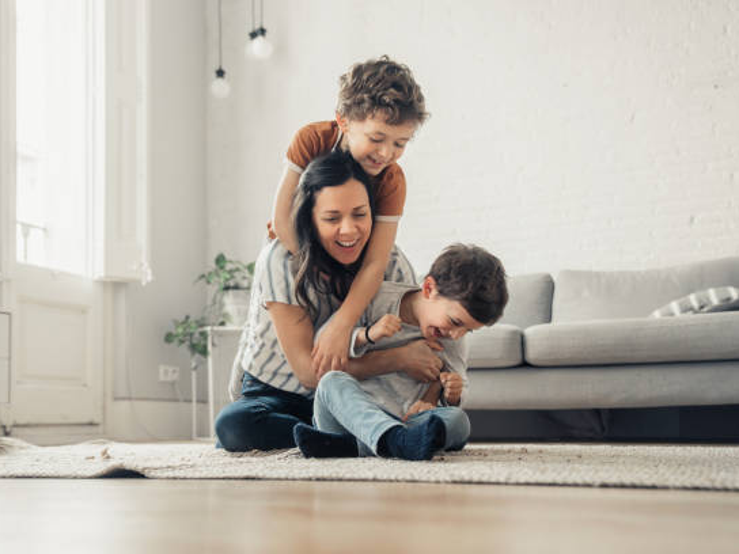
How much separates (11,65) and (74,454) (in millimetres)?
2223

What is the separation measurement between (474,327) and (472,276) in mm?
124

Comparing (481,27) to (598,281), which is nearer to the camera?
(598,281)

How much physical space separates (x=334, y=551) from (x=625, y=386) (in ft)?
9.47

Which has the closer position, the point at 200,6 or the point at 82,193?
the point at 82,193

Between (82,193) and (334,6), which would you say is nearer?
(82,193)

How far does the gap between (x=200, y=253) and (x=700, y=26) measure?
3.11 meters

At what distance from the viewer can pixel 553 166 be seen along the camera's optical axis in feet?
14.9

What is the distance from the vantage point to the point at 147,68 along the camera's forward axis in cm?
470

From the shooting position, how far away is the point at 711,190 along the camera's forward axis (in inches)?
164

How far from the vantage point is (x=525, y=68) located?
4.68 meters

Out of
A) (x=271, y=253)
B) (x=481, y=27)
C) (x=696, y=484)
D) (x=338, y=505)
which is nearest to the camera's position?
(x=338, y=505)

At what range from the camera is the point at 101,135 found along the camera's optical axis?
14.4ft

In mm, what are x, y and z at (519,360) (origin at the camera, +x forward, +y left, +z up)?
(3395, -592, -330)

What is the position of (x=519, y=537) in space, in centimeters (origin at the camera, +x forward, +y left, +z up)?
(58, -10, -18)

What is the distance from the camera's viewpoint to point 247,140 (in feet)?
17.7

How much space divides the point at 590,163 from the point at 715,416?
1579 mm

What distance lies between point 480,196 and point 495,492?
3.80 metres

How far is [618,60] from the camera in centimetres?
446

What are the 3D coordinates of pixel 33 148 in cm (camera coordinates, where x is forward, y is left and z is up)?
(414, 163, 62)

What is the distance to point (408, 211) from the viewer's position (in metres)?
4.89

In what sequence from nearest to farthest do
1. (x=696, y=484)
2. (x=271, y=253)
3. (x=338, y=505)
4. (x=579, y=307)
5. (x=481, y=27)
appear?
(x=338, y=505) → (x=696, y=484) → (x=271, y=253) → (x=579, y=307) → (x=481, y=27)

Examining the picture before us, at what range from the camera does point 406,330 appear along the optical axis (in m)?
1.88
